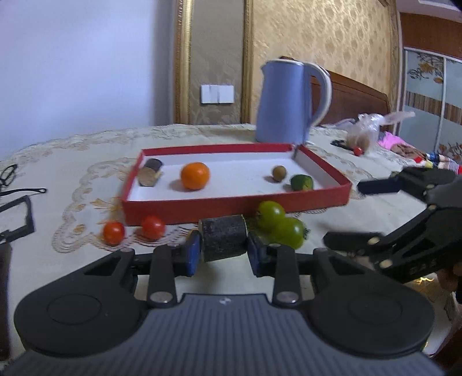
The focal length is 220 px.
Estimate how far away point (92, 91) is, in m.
0.767
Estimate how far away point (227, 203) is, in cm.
24.0
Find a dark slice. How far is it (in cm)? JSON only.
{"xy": [149, 175], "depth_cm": 30.7}
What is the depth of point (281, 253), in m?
0.093
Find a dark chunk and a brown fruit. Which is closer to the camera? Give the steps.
Dark chunk: at (224, 241), depth: about 13.1 cm
Brown fruit: at (279, 173), depth: about 34.2 cm
Compare the depths: 13.1 < 34.2
Closer: dark chunk
